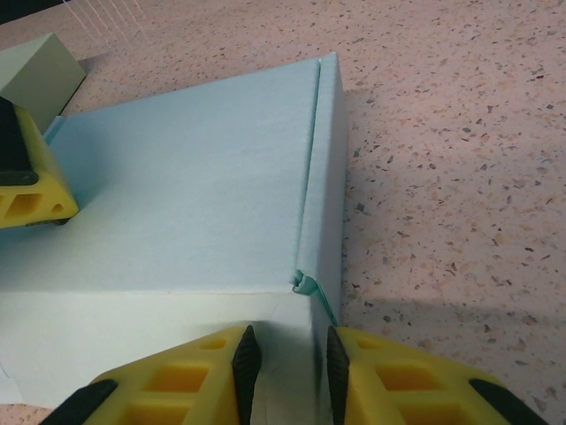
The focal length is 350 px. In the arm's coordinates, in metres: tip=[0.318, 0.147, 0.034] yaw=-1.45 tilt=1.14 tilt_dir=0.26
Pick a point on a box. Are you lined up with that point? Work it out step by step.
Box: pixel (177, 195)
Going straight down, the gripper lands at: (289, 344)
Gap right in the image ≈ -0.035 m
Gap up in the image ≈ 0.051 m
Image right, in the arm's axes = (cos(yaw), sin(yaw)) = (cos(-1.45), sin(-1.45)) = (0.121, -0.993)
Image up, in the arm's axes = (-sin(yaw), cos(yaw)) = (0.993, 0.121)
Move = gap right × image right + gap up × image up = -0.035 × (0.121, -0.993) + 0.051 × (0.993, 0.121) = (0.046, 0.041) m
Target = tip + move = (0.318, 0.147) + (0.046, 0.041) = (0.364, 0.188) m
Length of the move = √(0.046² + 0.041²) = 0.062 m
Lined up (within 0.02 m)? 0.062 ≥ 0.02, so no
